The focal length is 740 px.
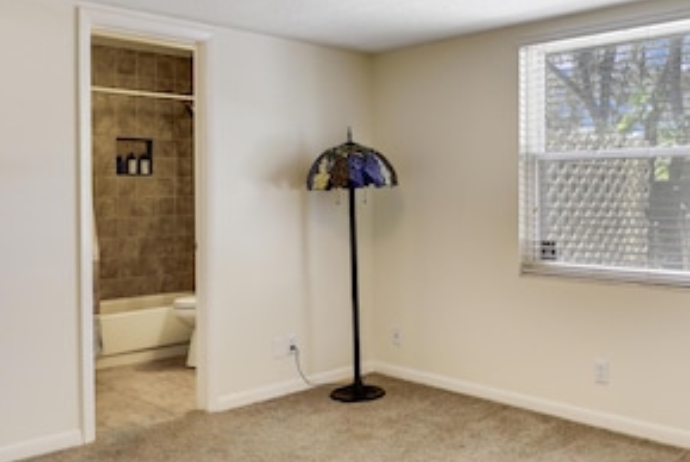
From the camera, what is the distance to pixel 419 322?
5.00 m

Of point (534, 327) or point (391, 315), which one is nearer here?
point (534, 327)

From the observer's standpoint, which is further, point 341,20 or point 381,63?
point 381,63

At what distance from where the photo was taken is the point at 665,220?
12.1ft

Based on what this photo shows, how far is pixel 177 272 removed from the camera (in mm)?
6676

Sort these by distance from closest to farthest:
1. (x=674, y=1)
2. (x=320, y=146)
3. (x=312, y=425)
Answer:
(x=674, y=1)
(x=312, y=425)
(x=320, y=146)

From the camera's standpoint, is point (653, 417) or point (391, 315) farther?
point (391, 315)

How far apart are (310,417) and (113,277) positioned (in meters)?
2.73

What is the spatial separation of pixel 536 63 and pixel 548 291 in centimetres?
136

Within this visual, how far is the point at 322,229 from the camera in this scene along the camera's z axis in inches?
199

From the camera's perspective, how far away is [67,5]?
394 cm

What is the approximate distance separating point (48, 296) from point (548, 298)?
8.82ft

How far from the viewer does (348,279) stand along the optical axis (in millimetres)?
5205

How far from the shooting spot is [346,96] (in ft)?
16.8

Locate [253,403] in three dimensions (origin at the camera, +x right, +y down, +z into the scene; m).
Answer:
(-0.54, 1.05, 4.65)

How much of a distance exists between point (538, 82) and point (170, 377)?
10.9ft

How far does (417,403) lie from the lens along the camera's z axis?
452cm

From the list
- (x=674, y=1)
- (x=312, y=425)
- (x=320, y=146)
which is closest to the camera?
(x=674, y=1)

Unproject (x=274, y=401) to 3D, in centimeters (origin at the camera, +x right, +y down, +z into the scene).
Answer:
(-41, 105, 470)

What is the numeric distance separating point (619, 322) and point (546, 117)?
4.12ft

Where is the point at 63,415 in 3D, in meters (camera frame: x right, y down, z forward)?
(-1.42, 0.94, 4.01)

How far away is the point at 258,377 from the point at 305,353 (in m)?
0.39

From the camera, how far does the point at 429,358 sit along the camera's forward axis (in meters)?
4.96
